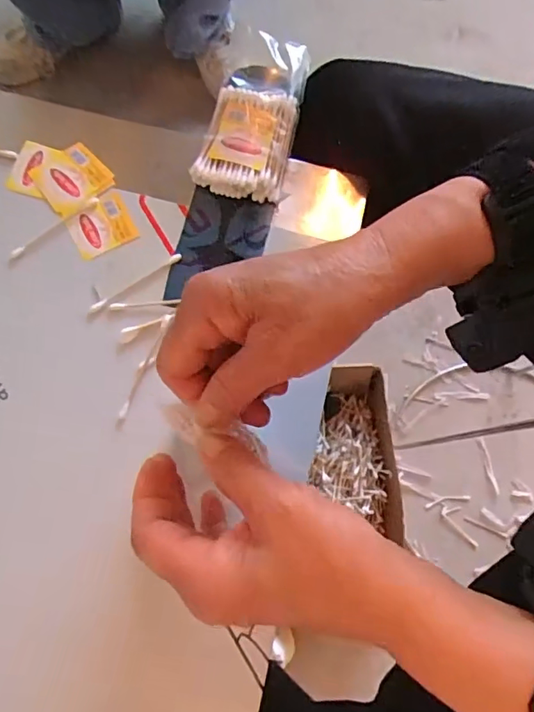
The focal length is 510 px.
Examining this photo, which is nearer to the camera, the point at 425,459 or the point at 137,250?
the point at 137,250

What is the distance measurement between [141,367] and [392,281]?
0.187 metres

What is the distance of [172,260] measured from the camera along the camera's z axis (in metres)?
0.352

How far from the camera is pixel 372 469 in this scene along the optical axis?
0.723m

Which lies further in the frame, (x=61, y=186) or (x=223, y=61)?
(x=223, y=61)

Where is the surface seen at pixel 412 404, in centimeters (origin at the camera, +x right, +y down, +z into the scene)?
(23.2, 7.7, 80.7)

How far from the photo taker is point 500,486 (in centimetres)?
76.3

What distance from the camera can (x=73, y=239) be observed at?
1.172 feet

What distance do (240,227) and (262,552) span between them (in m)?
0.235

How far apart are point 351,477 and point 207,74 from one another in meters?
0.747

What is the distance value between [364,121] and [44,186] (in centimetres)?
24.6

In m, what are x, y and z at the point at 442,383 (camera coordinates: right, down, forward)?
(0.283, 0.044, 0.814)

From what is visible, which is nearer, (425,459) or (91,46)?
(425,459)

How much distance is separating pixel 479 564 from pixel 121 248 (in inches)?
26.58

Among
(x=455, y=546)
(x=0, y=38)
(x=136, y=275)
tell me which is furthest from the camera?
(x=0, y=38)

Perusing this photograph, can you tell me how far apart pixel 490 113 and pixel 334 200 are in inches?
4.97

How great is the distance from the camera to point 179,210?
36.2 cm

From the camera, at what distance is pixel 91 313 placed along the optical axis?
0.343 meters

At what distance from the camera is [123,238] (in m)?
0.357

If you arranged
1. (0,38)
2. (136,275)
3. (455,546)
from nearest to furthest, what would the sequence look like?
(136,275) < (455,546) < (0,38)

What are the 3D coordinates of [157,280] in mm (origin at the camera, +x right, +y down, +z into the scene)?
(-75, -52, 349)

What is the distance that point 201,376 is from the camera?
24.0 centimetres

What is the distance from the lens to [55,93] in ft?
3.103
